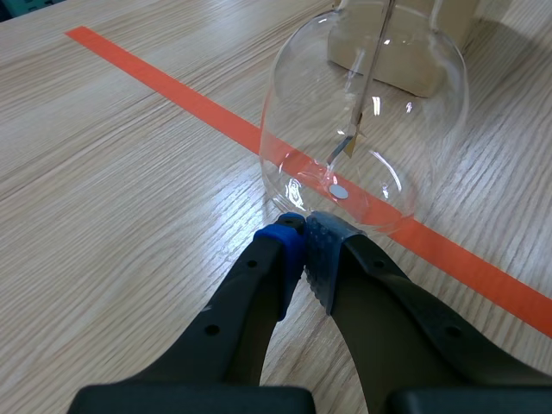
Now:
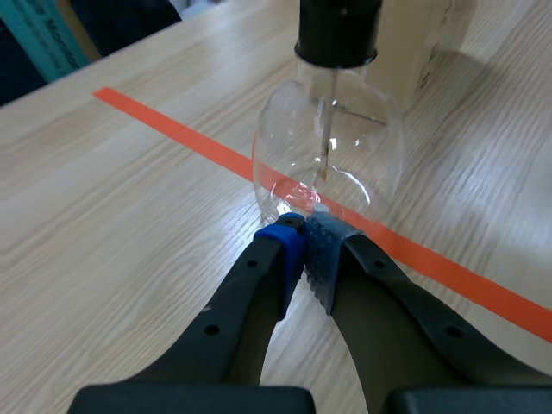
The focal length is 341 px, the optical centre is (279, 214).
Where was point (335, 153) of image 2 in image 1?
[378, 119]
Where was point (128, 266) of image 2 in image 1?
[92, 248]
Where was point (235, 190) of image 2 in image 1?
[234, 161]
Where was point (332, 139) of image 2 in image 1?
[375, 98]
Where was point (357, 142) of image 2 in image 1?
[409, 107]
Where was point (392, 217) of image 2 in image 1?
[425, 210]
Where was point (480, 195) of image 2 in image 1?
[531, 190]
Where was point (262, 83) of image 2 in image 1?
[272, 38]
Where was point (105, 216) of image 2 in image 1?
[69, 181]
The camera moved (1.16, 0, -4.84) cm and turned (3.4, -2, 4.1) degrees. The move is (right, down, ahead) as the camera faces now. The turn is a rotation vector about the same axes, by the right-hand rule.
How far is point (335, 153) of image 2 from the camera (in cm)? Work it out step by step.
Match in image 1: (378, 119)
Lens distortion: small
Corrected for the turn = (378, 119) rotated by (-3.4, 2, -4.1) degrees = (383, 132)
Parallax in x = 383 − 335 = 48 px
Pixels from centre = 383 − 279 = 104 px
Depth = (focal length × move right − pixels from centre × move ahead) ÷ parallax = (341 × 1.16 − 104 × (-4.84)) ÷ 48 = (395.56 − (-503.36)) ÷ 48 = 898.92 ÷ 48 = 18.7 cm
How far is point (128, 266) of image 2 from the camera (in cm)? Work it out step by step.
Match in image 1: (92, 248)
Lens distortion: small
Corrected for the turn = (92, 248) rotated by (-3.4, 2, -4.1) degrees = (109, 281)
Parallax in x = 109 − 128 = -19 px
Pixels from centre = 109 − 279 = -170 px
Depth = (focal length × move right − pixels from centre × move ahead) ÷ parallax = (341 × 1.16 − (-170) × (-4.84)) ÷ (-19) = (395.56 − 822.8) ÷ (-19) = -427.24 ÷ (-19) = 22.5 cm
